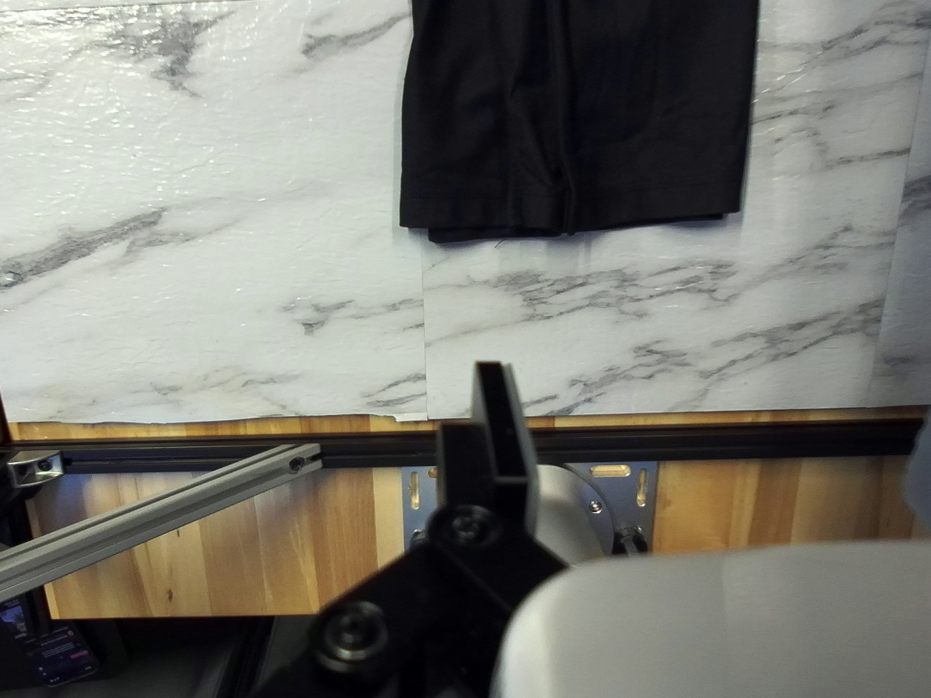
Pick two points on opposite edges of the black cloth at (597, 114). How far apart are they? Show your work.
Physical span ≈ 20.9 cm
Edges: (402, 114), (749, 114)
Apparent span = 749 - 402 = 347 px
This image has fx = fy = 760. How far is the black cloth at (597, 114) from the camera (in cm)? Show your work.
Depth = focal length · physical span / apparent span = 760 · 20.9 / 347 = 45.8 cm
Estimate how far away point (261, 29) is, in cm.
45.9
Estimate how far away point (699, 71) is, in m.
0.451
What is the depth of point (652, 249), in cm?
49.6
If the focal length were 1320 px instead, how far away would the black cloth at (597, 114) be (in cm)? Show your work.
Depth = focal length · physical span / apparent span = 1320 · 20.9 / 347 = 79.5 cm
